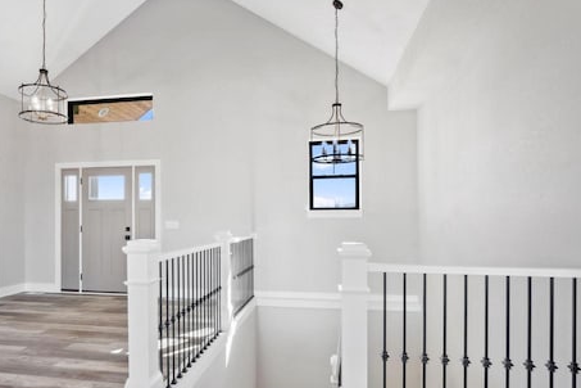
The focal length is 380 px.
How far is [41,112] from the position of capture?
330 centimetres

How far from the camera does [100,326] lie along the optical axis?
376 centimetres

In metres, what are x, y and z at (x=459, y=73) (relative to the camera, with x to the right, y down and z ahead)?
(1.47, -1.04, 3.52)

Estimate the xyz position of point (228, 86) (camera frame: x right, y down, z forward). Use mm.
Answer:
(-887, -1492, 5386)

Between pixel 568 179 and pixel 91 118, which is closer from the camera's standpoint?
pixel 568 179

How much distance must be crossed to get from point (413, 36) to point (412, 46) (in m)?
0.12

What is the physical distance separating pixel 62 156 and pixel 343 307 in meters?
5.26

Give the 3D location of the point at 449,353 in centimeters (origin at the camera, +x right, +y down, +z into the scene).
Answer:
(165, 168, 397)

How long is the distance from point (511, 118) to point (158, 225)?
4.40m

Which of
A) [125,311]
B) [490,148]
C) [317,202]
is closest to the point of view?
[490,148]

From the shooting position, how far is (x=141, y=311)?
2.05m

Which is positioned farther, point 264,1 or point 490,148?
point 264,1

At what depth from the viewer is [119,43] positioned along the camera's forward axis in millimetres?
5536

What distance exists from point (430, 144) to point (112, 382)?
3.94 meters

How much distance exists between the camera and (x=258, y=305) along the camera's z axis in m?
5.19

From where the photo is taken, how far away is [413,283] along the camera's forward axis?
5060 mm

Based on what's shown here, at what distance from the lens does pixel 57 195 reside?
5458mm

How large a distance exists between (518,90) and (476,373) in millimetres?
2136

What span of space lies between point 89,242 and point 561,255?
5562 mm

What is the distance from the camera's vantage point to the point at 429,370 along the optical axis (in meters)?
4.43

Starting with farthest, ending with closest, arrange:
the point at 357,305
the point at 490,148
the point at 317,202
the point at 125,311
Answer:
1. the point at 317,202
2. the point at 125,311
3. the point at 490,148
4. the point at 357,305

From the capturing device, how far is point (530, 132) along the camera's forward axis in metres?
2.34
